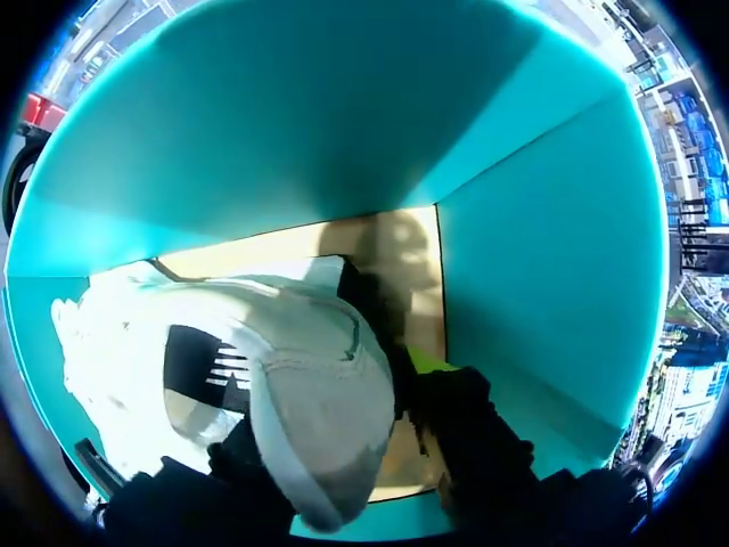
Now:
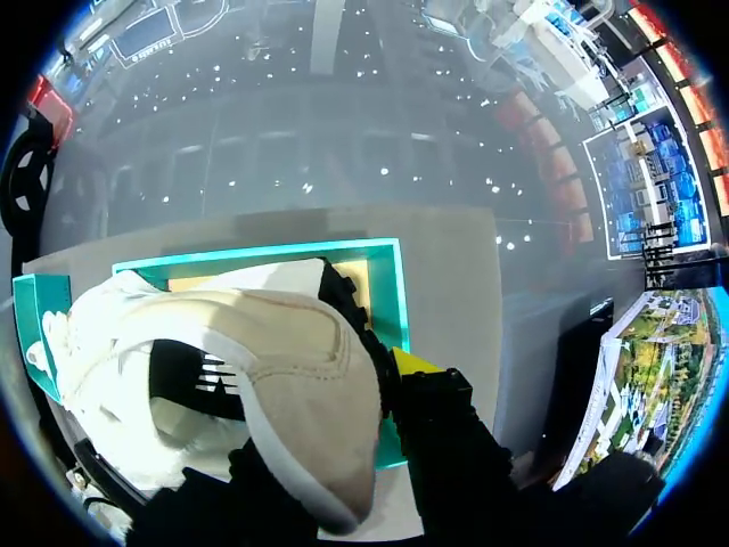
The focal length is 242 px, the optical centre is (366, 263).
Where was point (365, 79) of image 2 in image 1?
out of view
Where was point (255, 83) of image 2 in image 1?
out of view
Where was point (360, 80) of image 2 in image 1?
out of view
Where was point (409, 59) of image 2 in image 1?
out of view
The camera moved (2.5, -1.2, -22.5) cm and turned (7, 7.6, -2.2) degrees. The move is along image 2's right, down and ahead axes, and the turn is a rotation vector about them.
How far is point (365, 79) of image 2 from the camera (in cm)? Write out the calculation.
Match in image 1: out of view, so can't triangulate
Depth by eye ≈ 41.9 cm
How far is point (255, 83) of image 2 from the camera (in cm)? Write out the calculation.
Match in image 1: out of view, so can't triangulate
Depth by eye ≈ 36.8 cm
